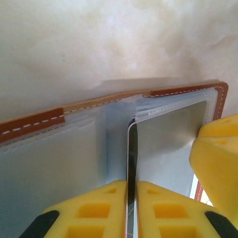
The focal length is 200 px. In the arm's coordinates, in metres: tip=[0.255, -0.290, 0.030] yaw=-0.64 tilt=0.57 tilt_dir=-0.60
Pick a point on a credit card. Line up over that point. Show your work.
Credit card: pixel (167, 145)
Spot straight below the gripper: (120, 176)
Offset right in the picture ≈ 0.031 m
Offset up in the picture ≈ 0.007 m
Picture right, in the arm's axes = (cos(yaw), sin(yaw)) = (cos(-0.64), sin(-0.64)) = (0.802, -0.597)
Picture up, in the arm's axes = (-sin(yaw), cos(yaw)) = (0.597, 0.802)
Move = offset right × picture right + offset up × picture up = 0.031 × (0.802, -0.597) + 0.007 × (0.597, 0.802) = (0.029, -0.013) m
New position = tip + move = (0.255, -0.290) + (0.029, -0.013) = (0.284, -0.303) m
Length of the move = √(0.029² + (-0.013)²) = 0.032 m
Lined up before moving (within 0.02 m)? 0.032 ≥ 0.02, so no
